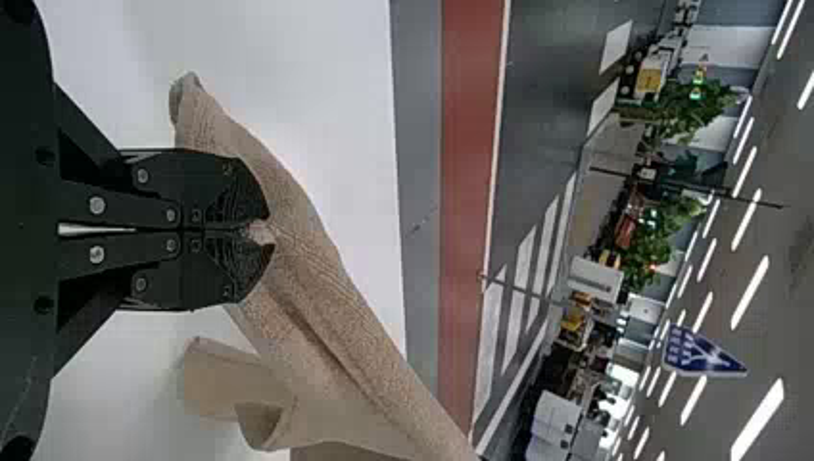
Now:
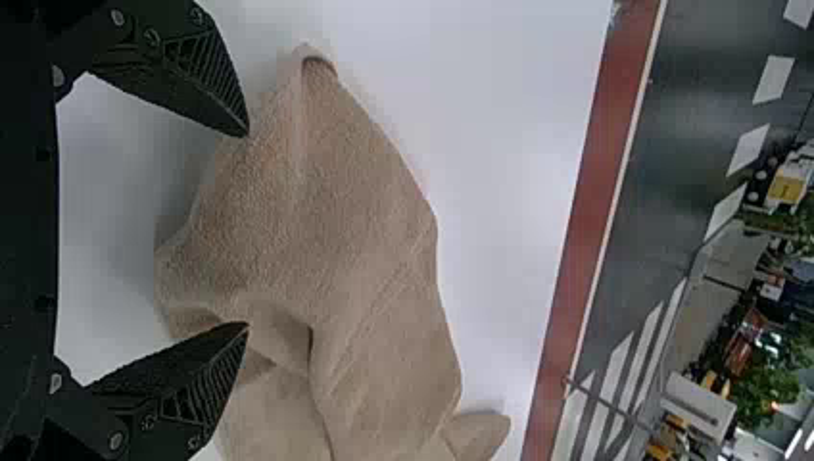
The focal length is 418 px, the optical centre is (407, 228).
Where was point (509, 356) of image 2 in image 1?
[365, 218]
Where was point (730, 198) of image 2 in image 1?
[605, 94]
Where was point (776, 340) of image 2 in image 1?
[653, 215]
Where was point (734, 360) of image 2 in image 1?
[623, 237]
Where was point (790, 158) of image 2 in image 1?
[651, 51]
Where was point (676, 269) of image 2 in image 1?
[567, 165]
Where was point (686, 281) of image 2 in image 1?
[576, 174]
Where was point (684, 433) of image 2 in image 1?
[588, 305]
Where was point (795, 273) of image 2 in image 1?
[665, 155]
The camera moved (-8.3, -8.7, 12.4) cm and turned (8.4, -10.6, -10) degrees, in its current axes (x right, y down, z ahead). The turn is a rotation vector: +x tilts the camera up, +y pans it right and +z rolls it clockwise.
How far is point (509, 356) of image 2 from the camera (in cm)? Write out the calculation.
Same point in image 1: (365, 218)
Lens distortion: small
With the camera's turn undone = (365, 218) rotated by (-8.4, 10.6, 10) degrees = (439, 279)
Shift in y = 279 - 356 = -77 px
Pixels from centre = 279 - 228 = 51 px
Depth = (focal length * move down - pixels from centre * move ahead) / shift = (418 * (-8.7) - 51 * 12.4) / (-77) = (-3636.6 - 632.4) / (-77) = -4269 / (-77) = 55.4 cm
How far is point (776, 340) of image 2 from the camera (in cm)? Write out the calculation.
Same point in image 1: (653, 215)
Lens distortion: small
With the camera's turn undone = (653, 215) rotated by (-8.4, 10.6, 10) degrees = (768, 336)
Shift in x = 768 - 776 = -8 px, too small to triangulate
Depth: about 925.5 cm
